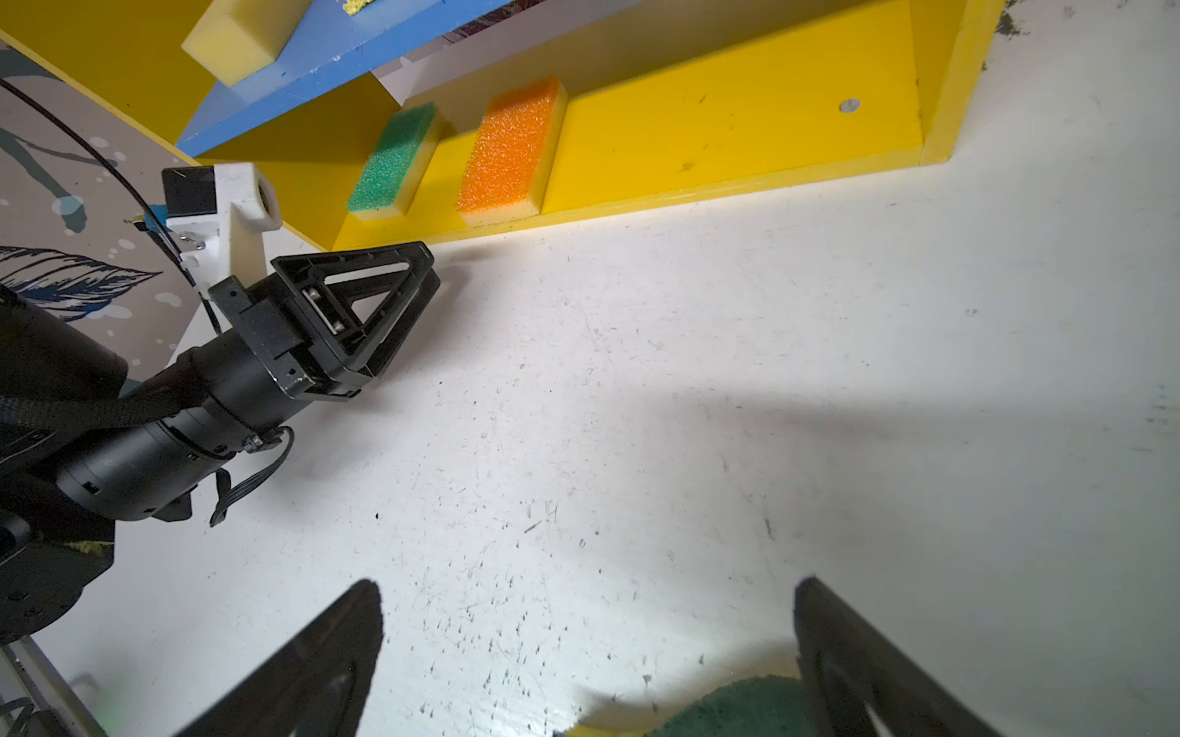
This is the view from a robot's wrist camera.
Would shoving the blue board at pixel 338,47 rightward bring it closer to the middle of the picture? Yes
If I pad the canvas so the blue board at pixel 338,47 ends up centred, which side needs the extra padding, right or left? Left
